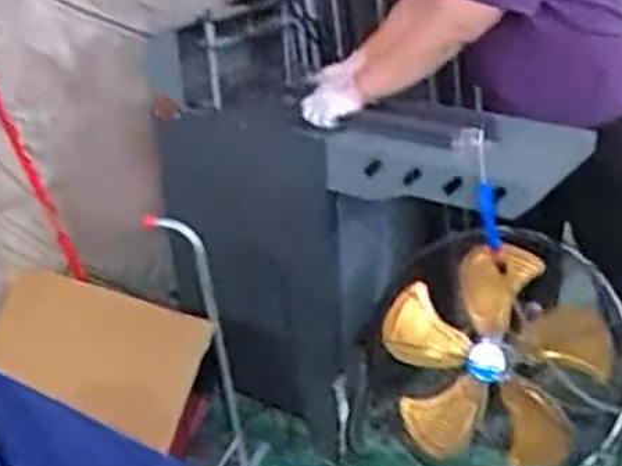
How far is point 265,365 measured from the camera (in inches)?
72.58

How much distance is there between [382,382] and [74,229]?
74.1 centimetres

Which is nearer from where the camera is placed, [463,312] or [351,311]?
[463,312]

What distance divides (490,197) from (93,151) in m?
0.846

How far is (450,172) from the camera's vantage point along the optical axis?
145.3 cm

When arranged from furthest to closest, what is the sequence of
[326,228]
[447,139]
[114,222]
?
[114,222] > [326,228] > [447,139]

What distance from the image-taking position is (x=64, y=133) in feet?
5.942

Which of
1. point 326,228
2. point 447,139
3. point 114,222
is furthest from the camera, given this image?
point 114,222

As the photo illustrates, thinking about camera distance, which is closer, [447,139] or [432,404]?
[447,139]

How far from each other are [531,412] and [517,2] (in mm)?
800

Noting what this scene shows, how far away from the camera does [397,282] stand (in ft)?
6.042

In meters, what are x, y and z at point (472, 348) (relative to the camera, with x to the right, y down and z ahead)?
(0.308, 0.220, 1.631)

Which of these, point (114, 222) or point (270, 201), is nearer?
point (270, 201)

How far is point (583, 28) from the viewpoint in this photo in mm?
1525

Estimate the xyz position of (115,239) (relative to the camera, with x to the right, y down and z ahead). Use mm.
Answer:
(-416, 14, 1861)

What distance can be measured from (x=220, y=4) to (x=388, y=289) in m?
0.685

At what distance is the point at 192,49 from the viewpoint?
165.9cm

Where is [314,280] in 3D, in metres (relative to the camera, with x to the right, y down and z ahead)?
(0.007, 0.094, 1.683)

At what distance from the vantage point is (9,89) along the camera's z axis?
5.415 feet

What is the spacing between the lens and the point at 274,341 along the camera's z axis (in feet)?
5.924

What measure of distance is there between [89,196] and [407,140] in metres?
0.732

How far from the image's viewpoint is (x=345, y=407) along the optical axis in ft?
6.020

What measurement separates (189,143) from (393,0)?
49.8cm
